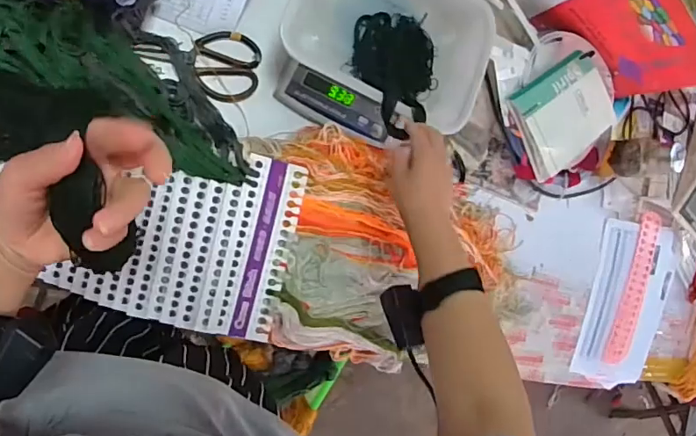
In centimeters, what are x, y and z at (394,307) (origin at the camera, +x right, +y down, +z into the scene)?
(5.2, 9.5, 57.3)

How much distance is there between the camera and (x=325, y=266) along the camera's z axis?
2.472ft

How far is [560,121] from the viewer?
82.2cm

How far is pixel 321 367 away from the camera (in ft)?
4.18

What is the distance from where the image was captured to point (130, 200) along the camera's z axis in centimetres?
28.8

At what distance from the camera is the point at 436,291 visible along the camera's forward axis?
55.1cm

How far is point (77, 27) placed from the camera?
61.6cm

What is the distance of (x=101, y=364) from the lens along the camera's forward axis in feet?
1.58

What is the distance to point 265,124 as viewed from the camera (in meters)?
0.76

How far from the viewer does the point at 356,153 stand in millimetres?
785
